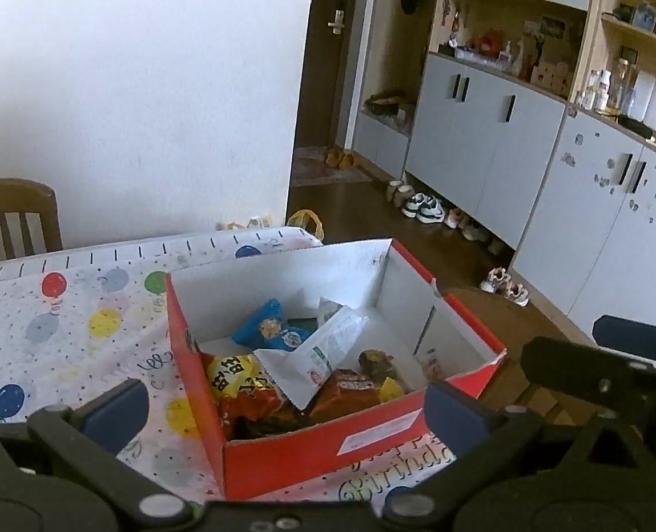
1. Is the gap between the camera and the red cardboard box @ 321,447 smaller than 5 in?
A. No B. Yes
A
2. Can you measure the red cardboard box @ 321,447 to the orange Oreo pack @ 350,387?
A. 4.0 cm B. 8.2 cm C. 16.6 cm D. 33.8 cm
B
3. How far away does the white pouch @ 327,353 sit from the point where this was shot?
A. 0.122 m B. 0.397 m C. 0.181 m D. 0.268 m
B
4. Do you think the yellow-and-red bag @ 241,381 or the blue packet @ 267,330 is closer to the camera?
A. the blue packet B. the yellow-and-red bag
B
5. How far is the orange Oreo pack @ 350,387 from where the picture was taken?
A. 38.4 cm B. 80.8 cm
A
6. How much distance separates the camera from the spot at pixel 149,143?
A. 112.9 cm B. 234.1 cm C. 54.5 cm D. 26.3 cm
A
